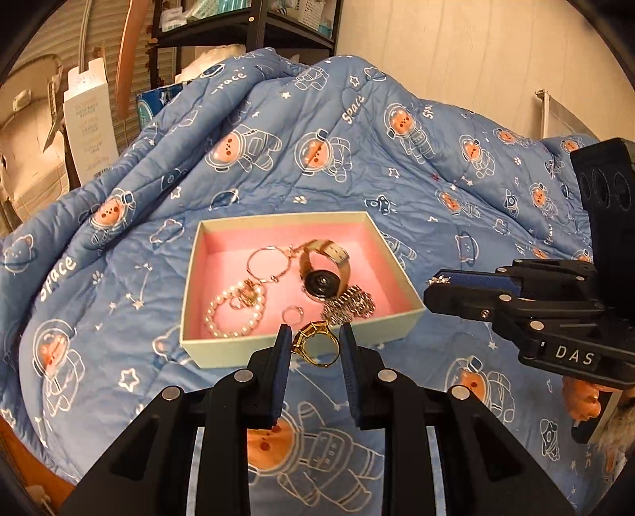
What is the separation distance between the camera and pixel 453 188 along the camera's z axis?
468mm

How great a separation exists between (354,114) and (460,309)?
1.309ft

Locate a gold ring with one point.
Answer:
[317,346]

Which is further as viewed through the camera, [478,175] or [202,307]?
[478,175]

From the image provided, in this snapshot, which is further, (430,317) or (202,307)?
(430,317)

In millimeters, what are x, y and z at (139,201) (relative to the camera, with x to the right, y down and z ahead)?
(-247, -91, 263)

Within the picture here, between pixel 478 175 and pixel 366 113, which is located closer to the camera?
pixel 366 113

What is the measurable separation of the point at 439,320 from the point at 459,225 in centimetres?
21.7

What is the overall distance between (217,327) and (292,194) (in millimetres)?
248

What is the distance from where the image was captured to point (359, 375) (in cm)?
8.1

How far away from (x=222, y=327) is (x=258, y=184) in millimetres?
242

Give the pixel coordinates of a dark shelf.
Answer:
(246,24)

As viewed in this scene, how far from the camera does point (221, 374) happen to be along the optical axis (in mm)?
179

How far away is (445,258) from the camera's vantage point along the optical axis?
0.32 meters

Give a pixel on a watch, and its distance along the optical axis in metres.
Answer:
(326,275), 0.263 metres

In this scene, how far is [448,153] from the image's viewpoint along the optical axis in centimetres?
42.7

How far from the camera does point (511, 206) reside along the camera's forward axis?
1.395 feet

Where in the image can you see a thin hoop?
[266,263]

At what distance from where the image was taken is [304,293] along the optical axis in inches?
10.02

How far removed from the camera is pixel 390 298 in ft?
0.83

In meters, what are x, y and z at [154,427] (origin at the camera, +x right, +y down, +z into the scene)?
(-0.049, 0.049, 0.049)

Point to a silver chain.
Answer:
(351, 303)

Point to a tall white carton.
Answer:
[89,127]
